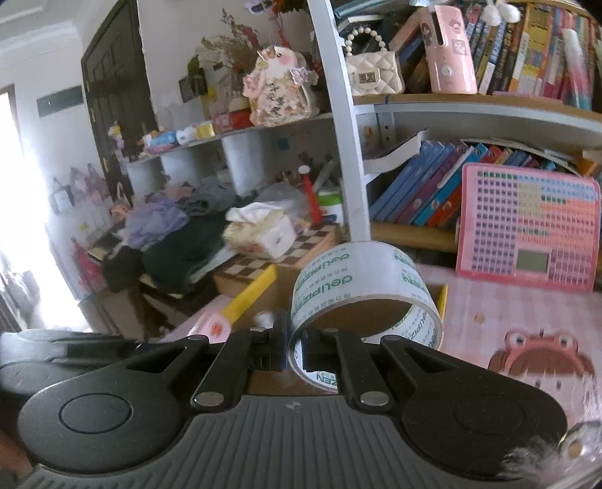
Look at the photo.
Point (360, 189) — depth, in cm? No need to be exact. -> The distance from the camera to point (360, 189) is 54 cm.
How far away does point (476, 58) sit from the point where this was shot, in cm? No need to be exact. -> Point (476, 58) sits 35 cm from the camera.
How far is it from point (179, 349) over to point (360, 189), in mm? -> distance from point (179, 349) to point (360, 189) is roughly 516 mm
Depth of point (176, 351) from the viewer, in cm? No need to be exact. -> The distance from the camera to point (176, 351) is 8 cm.
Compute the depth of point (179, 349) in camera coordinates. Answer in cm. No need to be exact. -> In this image, the depth of point (179, 349) is roughly 8 cm.
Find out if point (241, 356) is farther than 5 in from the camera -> no
